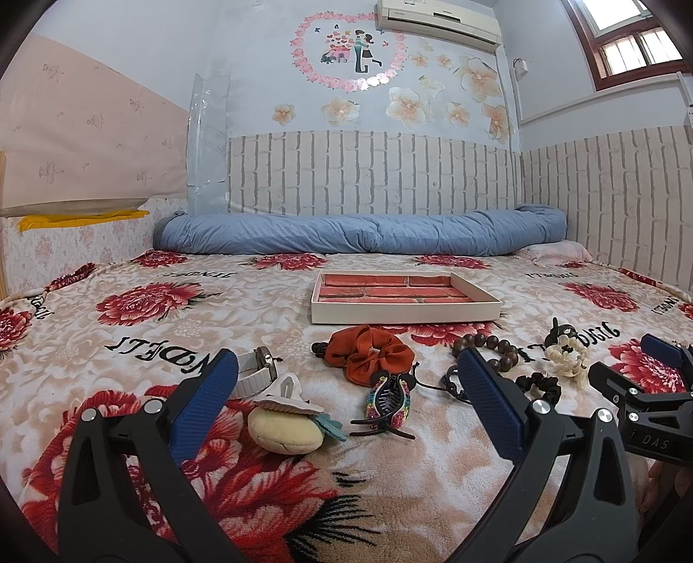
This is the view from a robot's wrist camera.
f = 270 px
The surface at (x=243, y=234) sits 101.2 cm from the camera.
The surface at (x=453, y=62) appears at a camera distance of 122.2 cm.
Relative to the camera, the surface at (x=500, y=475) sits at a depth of 12.8 cm.
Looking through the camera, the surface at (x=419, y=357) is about 31.8 cm away.
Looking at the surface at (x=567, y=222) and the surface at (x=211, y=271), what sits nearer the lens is the surface at (x=211, y=271).
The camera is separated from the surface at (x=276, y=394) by 21.6 cm.
